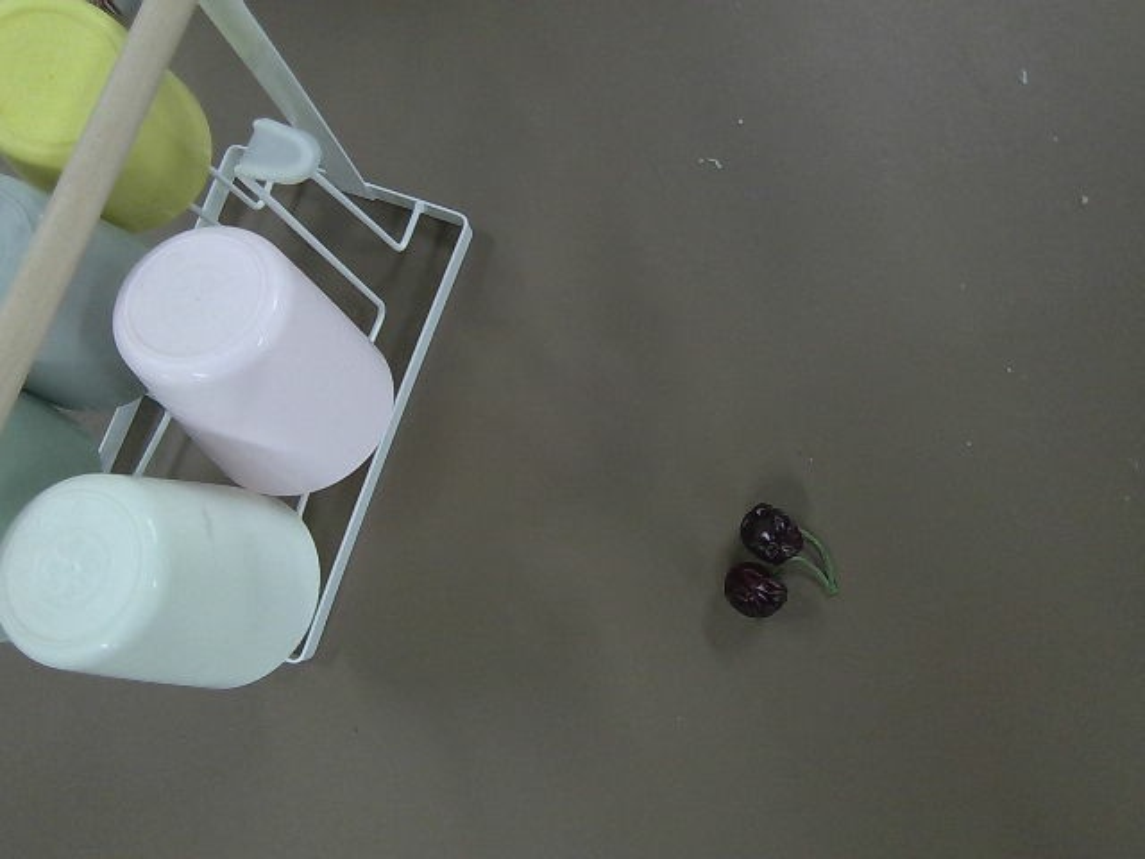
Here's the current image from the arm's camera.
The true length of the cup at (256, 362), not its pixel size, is 0.099 metres.
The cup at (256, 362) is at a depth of 0.249 metres.
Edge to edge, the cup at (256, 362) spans 0.062 metres.
